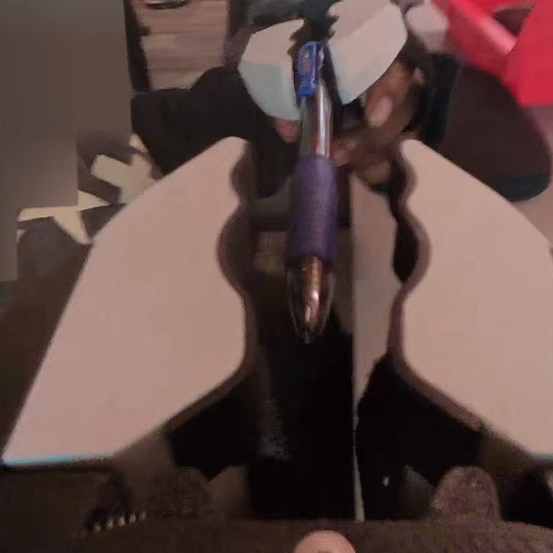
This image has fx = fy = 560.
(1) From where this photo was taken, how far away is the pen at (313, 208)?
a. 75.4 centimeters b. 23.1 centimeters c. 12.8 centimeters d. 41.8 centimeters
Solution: c
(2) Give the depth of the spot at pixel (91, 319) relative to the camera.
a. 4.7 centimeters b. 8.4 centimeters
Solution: b
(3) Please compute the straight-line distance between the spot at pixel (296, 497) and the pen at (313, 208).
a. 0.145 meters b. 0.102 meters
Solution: a
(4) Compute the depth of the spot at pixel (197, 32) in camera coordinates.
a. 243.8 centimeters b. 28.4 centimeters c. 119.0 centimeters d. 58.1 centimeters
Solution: a
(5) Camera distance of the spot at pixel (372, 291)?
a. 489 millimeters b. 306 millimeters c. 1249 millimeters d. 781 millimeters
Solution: b
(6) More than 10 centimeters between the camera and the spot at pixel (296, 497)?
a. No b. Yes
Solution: b
